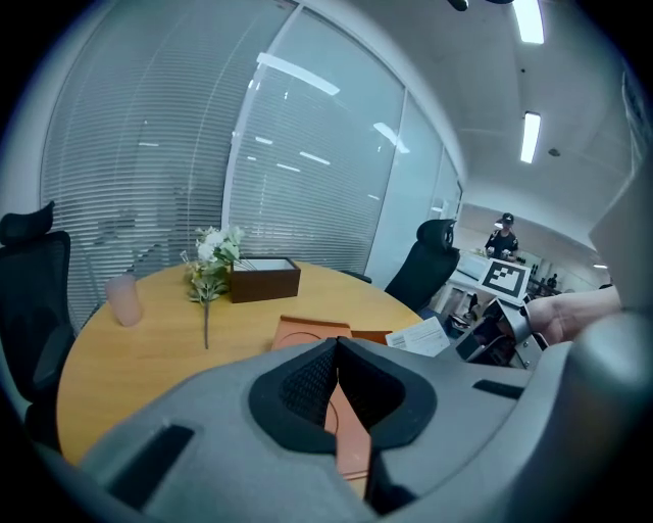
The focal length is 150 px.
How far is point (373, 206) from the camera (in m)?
1.154
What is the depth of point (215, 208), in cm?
59.0
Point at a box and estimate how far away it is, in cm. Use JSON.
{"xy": [275, 278], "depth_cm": 42.6}
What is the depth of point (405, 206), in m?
1.420
